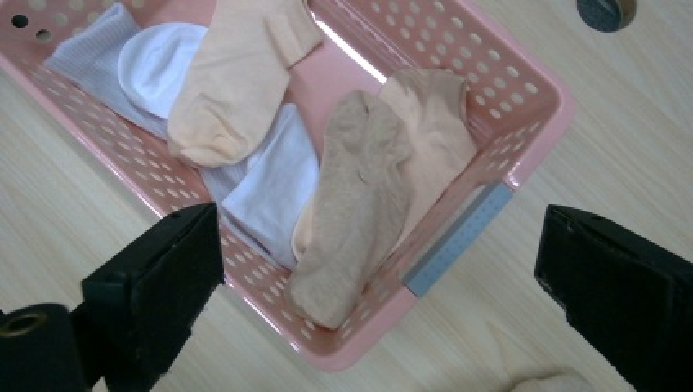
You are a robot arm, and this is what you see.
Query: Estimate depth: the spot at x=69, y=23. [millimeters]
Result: approximately 244 millimeters
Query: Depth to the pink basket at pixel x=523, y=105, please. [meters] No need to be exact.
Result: approximately 0.23 meters
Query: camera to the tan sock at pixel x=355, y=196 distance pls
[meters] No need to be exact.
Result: approximately 0.26 meters
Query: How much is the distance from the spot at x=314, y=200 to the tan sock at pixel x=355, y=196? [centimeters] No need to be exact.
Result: approximately 3 centimeters
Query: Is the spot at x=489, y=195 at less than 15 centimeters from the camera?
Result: no
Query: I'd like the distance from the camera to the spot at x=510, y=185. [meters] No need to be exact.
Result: approximately 0.20 meters
